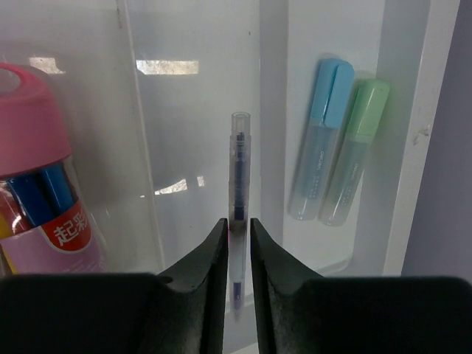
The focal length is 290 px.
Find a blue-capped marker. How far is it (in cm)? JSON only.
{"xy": [335, 79], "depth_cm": 19.2}
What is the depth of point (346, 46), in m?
0.202
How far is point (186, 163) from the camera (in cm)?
18.1
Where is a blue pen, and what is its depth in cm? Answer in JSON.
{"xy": [53, 175], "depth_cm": 12.5}
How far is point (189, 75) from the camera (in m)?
0.164
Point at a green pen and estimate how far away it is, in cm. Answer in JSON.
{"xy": [372, 91], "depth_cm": 21.0}
